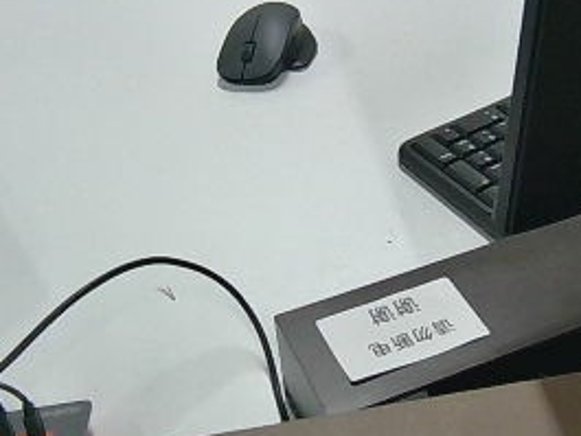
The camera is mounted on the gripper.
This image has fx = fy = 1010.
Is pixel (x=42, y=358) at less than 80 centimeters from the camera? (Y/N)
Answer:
Y
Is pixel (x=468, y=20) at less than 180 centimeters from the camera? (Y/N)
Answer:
Y
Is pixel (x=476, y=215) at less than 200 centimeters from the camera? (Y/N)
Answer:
Y
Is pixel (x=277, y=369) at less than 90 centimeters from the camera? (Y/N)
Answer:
Y
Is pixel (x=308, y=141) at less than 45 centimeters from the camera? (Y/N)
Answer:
N
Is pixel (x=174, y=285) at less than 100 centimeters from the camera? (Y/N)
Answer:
Y
